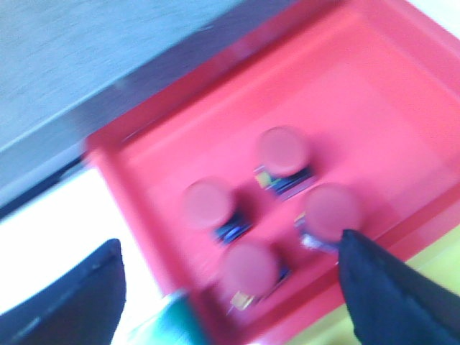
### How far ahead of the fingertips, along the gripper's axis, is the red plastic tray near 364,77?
247 millimeters.

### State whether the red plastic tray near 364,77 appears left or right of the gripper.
Right.

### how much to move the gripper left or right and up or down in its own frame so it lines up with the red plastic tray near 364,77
Right 124 millimeters and up 30 millimeters.

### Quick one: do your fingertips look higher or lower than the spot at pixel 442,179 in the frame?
Lower.

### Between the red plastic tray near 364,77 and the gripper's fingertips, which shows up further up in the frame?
The red plastic tray near 364,77.

